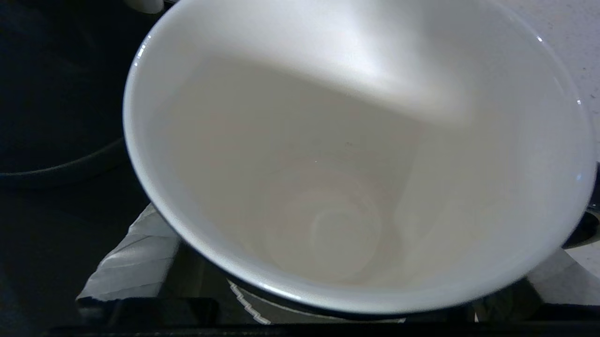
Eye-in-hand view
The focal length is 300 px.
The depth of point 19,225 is 14.6 cm.
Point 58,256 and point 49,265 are 0.5 cm apart.
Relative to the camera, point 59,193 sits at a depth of 15.3 cm.
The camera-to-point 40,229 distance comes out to 14.6 cm.
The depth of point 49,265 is 14.1 cm.
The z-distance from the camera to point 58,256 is 14.3 cm.
